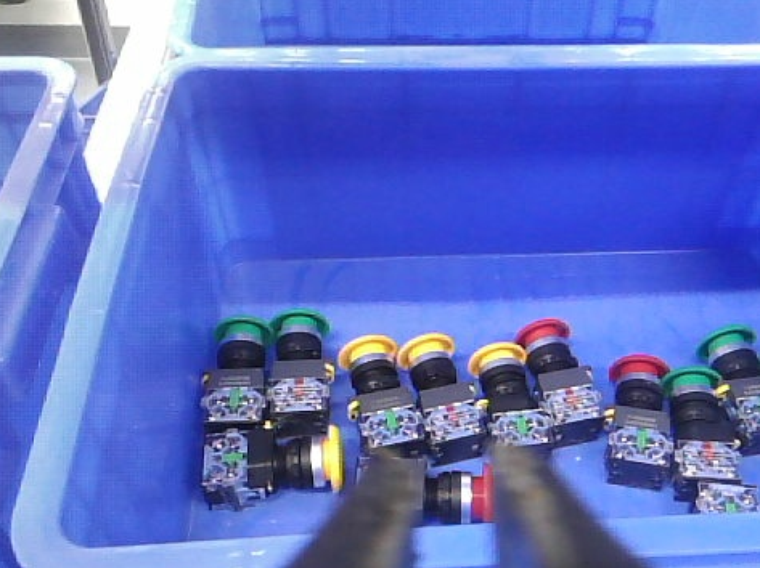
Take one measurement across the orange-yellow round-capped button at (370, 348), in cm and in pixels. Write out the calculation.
True size ~ 3.6 cm
Edge pixels: (338, 356), (394, 343)
Size in the image = sqrt((394 - 338)**2 + (356 - 343)**2) = 57 px
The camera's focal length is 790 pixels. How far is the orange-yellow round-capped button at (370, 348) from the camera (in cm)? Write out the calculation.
Distance from the camera = focal length * true size / size in the image = 790 * 3.6 / 57 = 49.9 cm
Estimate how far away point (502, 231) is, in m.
0.573
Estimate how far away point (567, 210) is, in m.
0.563
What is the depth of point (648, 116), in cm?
50.9
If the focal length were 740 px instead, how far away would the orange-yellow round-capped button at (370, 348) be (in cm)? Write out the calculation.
Distance from the camera = focal length * true size / size in the image = 740 * 3.6 / 57 = 46.7 cm
